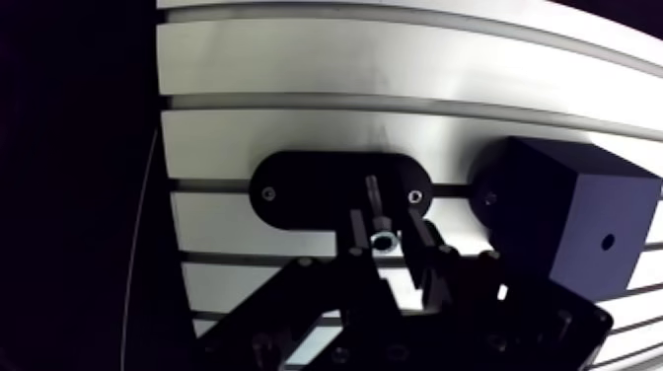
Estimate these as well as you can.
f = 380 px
Question: Length of the straight line joining the spot at [396, 267] and the spot at [462, 205] in cm? Roughly is fine.
Answer: 6 cm

Question: Does the spot at [485, 160] lie beyond 14 cm of the camera? Yes or no?
Answer: yes

Question: Compute the depth of the spot at [292, 231] in camera coordinates. (in cm) Roughly is fine.
Answer: 23 cm

Question: Range to the spot at [405, 51] in cm? Roughly is fine.
Answer: 19 cm

Question: Depth reading at the spot at [462, 205] in cm? Roughly is fine.
Answer: 22 cm

Question: What's the depth of the spot at [623, 286] in this frame in cm? Roughly is fine.
Answer: 17 cm

